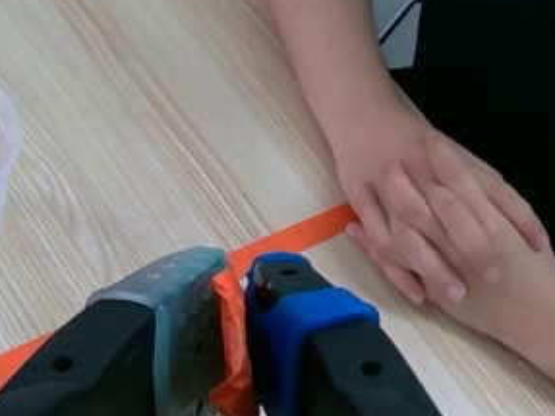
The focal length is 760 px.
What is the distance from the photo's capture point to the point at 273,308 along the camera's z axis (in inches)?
4.39

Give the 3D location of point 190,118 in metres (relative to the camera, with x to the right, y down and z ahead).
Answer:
(-0.061, -0.062, 0.544)

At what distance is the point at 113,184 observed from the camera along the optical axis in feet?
1.608

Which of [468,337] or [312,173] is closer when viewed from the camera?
[468,337]

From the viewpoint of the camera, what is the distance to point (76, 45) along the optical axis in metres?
0.547

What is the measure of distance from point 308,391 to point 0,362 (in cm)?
33.8

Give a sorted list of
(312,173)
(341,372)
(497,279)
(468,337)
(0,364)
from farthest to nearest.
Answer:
(312,173) → (468,337) → (497,279) → (0,364) → (341,372)

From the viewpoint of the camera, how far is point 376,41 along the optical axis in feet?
1.934

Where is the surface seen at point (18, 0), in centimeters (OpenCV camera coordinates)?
(-18.2, -14.5, 55.2)

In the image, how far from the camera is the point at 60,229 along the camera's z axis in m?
0.458

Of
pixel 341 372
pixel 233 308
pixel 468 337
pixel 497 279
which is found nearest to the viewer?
pixel 341 372

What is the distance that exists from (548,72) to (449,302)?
0.204 metres

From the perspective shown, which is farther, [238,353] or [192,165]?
[192,165]

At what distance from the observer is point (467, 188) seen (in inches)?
18.75

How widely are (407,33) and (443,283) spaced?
0.504m

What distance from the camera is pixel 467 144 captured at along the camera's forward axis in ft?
2.174

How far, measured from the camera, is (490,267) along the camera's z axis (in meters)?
0.469

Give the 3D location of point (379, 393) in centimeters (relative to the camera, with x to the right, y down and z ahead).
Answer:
(1.2, 2.1, 8.4)

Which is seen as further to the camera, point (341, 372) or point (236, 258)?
point (236, 258)

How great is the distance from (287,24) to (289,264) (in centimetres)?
50.9

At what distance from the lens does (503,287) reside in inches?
18.93

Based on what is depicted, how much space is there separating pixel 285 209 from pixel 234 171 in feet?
0.144

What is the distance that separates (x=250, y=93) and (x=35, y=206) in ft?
0.627
